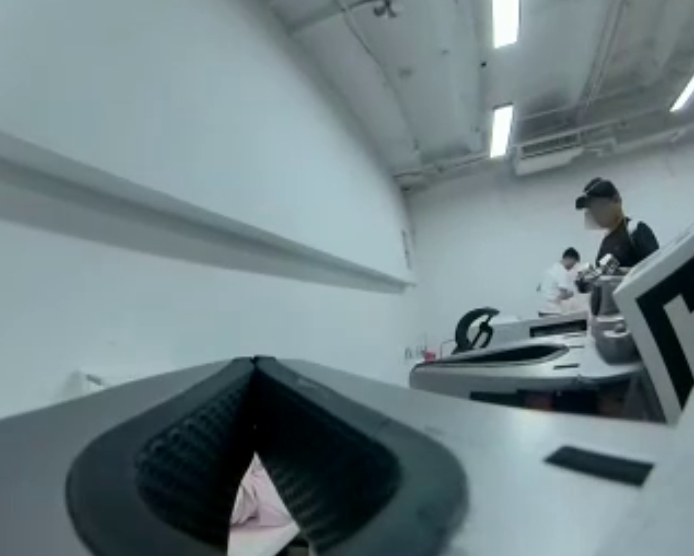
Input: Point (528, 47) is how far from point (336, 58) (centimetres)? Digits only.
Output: 200.1
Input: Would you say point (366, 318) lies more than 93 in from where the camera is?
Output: Yes
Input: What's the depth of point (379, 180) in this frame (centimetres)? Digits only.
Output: 370.3
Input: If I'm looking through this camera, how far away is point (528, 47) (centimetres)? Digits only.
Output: 272.5
